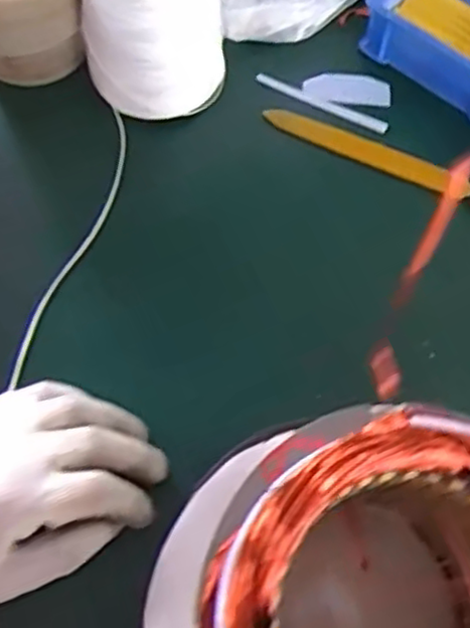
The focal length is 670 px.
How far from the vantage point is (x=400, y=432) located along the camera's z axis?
0.252m

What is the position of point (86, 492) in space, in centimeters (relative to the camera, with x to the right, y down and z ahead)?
(-7.5, 8.8, 36.2)

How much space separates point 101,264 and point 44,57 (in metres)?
0.160

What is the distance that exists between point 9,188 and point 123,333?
14.4cm

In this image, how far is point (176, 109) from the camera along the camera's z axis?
498mm

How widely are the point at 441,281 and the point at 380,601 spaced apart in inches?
9.49

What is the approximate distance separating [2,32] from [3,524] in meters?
0.315

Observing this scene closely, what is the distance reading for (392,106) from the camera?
527 millimetres

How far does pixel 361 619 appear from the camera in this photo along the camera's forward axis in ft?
1.256

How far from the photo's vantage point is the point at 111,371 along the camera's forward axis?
553 millimetres

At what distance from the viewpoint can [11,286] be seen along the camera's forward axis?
1.653 feet

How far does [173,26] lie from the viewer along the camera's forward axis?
16.89 inches

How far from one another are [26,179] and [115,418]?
0.228 m

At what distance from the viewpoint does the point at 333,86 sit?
20.94 inches

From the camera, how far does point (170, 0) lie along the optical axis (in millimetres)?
408

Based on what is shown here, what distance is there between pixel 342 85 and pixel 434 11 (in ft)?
0.343

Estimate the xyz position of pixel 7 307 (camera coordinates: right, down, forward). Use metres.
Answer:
(-0.163, -0.007, 0.497)

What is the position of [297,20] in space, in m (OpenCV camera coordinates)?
(0.048, -0.227, 0.495)
